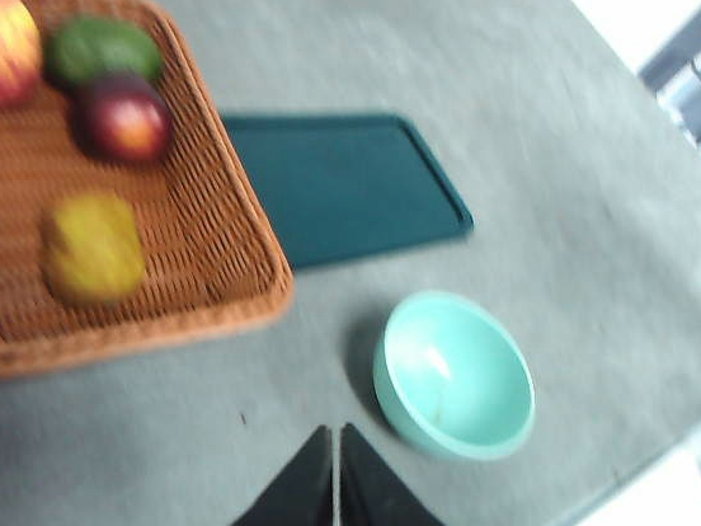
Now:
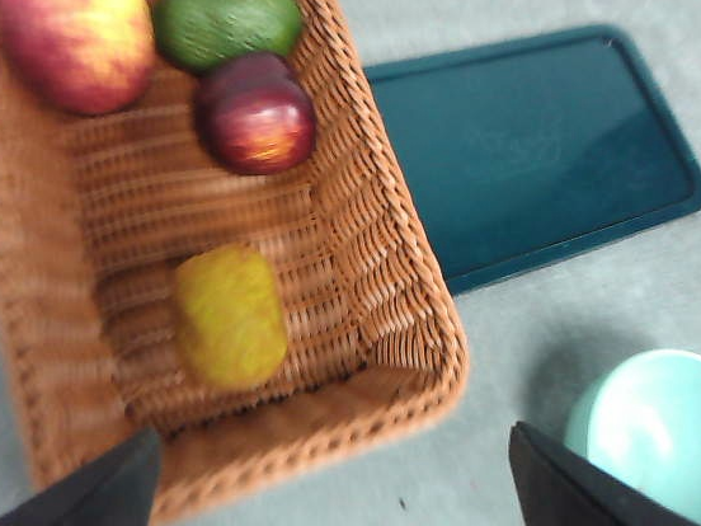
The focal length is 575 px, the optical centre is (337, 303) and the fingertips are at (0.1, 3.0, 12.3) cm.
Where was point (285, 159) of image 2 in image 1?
[146, 145]
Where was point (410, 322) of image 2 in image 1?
[247, 262]
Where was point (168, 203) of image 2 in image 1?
[43, 176]
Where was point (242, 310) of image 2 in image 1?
[107, 229]
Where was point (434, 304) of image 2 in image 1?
[266, 245]
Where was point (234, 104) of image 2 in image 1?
[105, 100]
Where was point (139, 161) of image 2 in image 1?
[19, 144]
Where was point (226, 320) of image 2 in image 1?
[93, 235]
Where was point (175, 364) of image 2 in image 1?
[42, 292]
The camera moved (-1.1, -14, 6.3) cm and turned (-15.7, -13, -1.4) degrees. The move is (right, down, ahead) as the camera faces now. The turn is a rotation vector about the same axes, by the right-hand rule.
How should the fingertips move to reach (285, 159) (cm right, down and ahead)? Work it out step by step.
In image 1: (146, 145)
Lens distortion: small
Corrected for the turn = (146, 145) rotated by (15.7, 13, 1.4) degrees = (276, -34)
Shift in y = -34 − 159 = -193 px
Pixels from centre = -34 − 303 = -337 px
Depth = (focal length × move down − pixels from centre × move ahead) / shift = (575 × (-14) − (-337) × 6.3) / (-193) = (-8050 − (-2123.1)) / (-193) = -5926.9 / (-193) = 30.7 cm
Right of the camera = (x − centre x) × depth / focal length = (285 − 337) × 30.7 / 575 = -2.8 cm
Down from the camera = (y − centre y) × depth / focal length = (159 − 303) × 30.7 / 575 = -7.7 cm
From the fingertips = (right, down, depth) − fingertips = (-2.8, -7.7, 30.7) − (0.1, 3.0, 12.3) = (-2.9, -10.7, 18.4) cm
Between the fingers? no
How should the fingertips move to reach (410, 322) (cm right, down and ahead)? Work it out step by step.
In image 1: (247, 262)
Lens distortion: small
Corrected for the turn = (247, 262) rotated by (15.7, 13, 1.4) degrees = (381, 96)
Shift in y = 96 − 322 = -226 px
Pixels from centre = 96 − 303 = -207 px
Depth = (focal length × move down − pixels from centre × move ahead) / shift = (575 × (-14) − (-207) × 6.3) / (-226) = (-8050 − (-1304.1)) / (-226) = -6745.9 / (-226) = 29.8 cm
Right of the camera = (x − centre x) × depth / focal length = (410 − 337) × 29.8 / 575 = 3.8 cm
Down from the camera = (y − centre y) × depth / focal length = (322 − 303) × 29.8 / 575 = 1.0 cm
From the fingertips = (right, down, depth) − fingertips = (3.8, 1.0, 29.8) − (0.1, 3.0, 12.3) = (3.7, -2.0, 17.5) cm
Between the fingers? no
